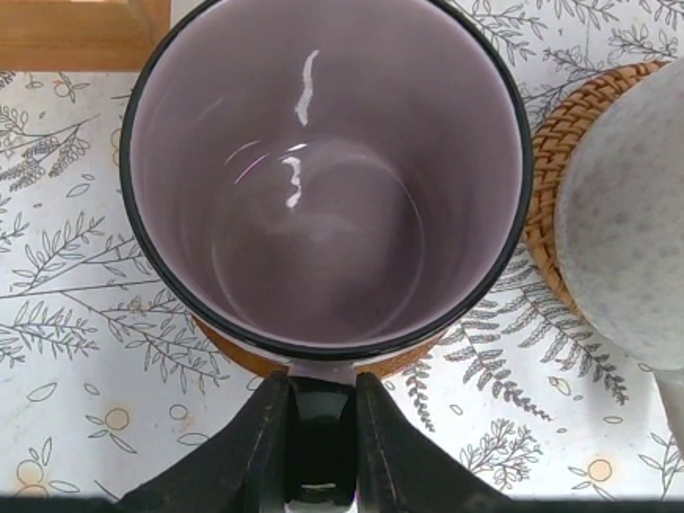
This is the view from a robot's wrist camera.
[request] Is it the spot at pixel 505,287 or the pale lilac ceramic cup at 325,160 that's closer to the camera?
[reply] The pale lilac ceramic cup at 325,160
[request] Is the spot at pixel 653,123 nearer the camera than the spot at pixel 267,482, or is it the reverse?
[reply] The spot at pixel 267,482
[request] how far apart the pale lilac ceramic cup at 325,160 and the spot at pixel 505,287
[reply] Roughly 87 mm
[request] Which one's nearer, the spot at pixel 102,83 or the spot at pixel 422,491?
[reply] The spot at pixel 422,491
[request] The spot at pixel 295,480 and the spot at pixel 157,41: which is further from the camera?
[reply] The spot at pixel 157,41
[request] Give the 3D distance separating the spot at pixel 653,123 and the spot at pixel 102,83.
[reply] Roughly 189 mm
